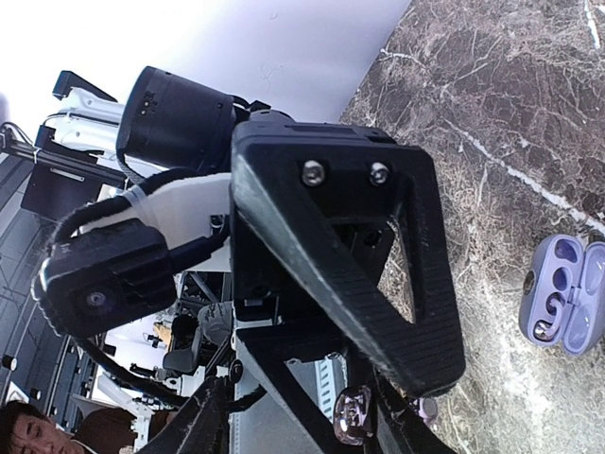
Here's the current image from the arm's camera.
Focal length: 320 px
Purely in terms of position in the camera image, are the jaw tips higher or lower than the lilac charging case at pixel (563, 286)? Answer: lower
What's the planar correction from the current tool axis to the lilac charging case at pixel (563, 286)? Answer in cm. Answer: right 14.9 centimeters and up 0.1 centimeters
